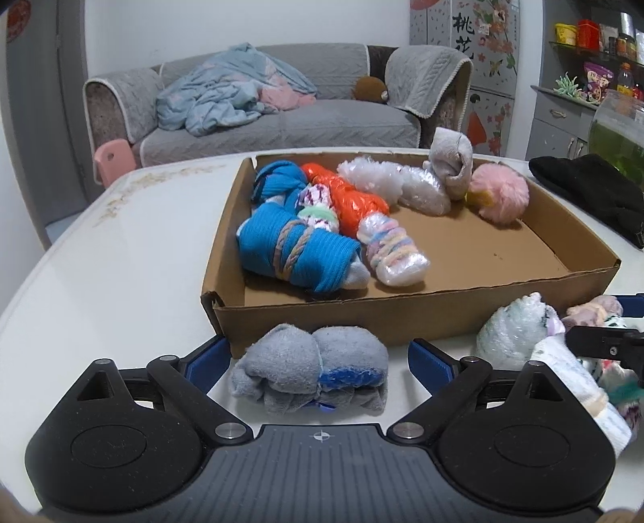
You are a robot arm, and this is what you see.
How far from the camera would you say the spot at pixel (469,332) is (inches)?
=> Approx. 6.9 inches
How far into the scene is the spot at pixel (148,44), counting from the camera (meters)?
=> Approx. 1.140 meters
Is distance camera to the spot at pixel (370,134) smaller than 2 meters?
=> Yes
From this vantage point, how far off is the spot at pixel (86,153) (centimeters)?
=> Approx. 133.6 centimeters
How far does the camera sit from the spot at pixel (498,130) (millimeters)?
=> Approx. 1361 millimeters
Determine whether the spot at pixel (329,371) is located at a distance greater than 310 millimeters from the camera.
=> No
